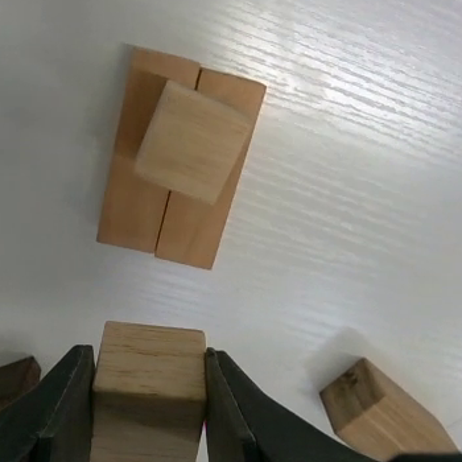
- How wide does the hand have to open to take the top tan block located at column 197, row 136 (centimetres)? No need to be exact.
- 3 centimetres
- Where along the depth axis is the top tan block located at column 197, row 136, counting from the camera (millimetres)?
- 162 millimetres
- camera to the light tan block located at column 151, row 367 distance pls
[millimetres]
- 134 millimetres
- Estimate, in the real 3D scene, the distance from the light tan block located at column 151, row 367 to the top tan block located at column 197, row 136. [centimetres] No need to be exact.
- 7 centimetres
